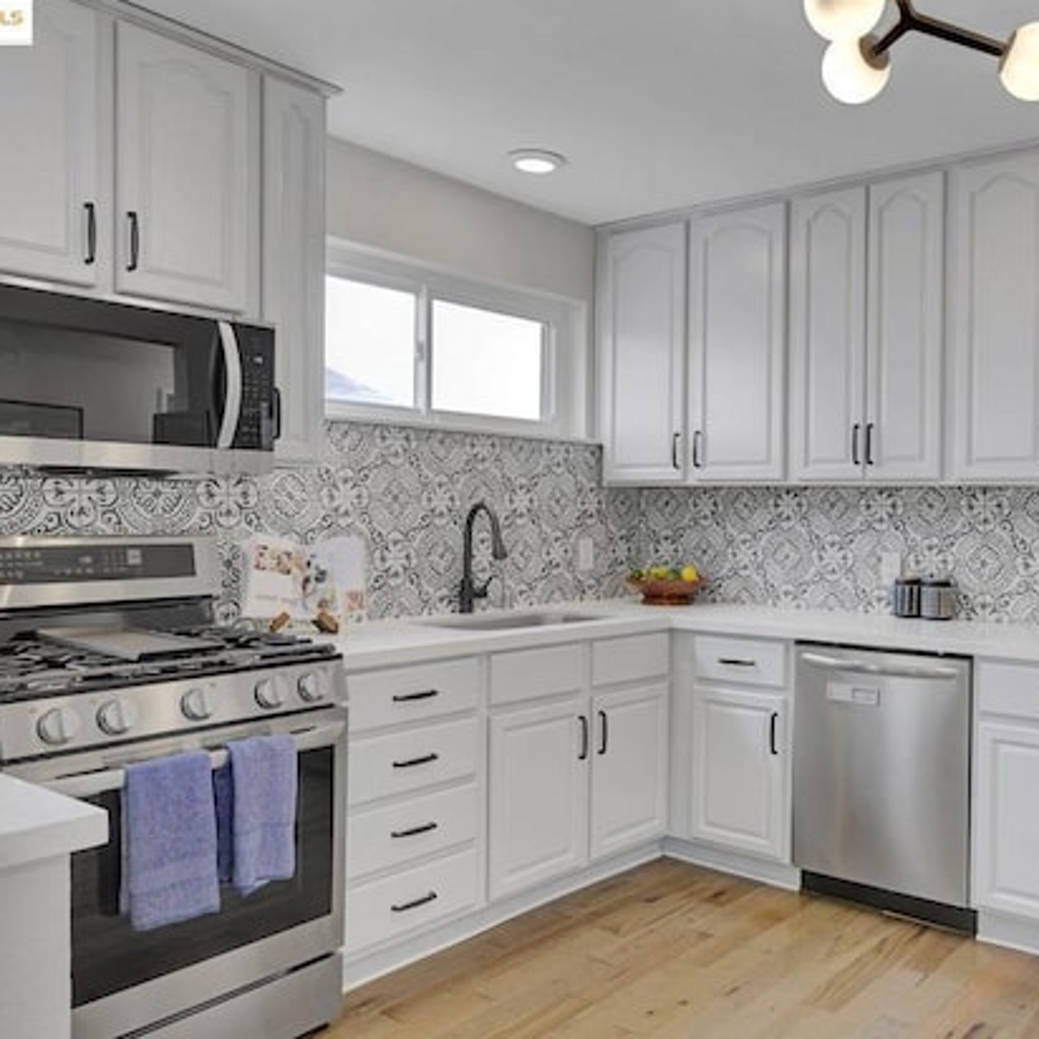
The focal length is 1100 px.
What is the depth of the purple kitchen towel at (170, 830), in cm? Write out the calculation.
Endpoints: (165, 755), (172, 924)
Physical size ~ 33.4 cm
Size in the image = sqrt((172 - 165)**2 + (924 - 755)**2) = 169 px
Distance from the camera = focal length * physical size / size in the image = 1100 * 33.4 / 169 = 217.4 cm
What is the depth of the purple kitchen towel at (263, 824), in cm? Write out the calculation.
Endpoints: (257, 735), (263, 886)
Physical size ~ 32.1 cm
Size in the image = sqrt((263 - 257)**2 + (886 - 735)**2) = 151 px
Distance from the camera = focal length * physical size / size in the image = 1100 * 32.1 / 151 = 233.8 cm
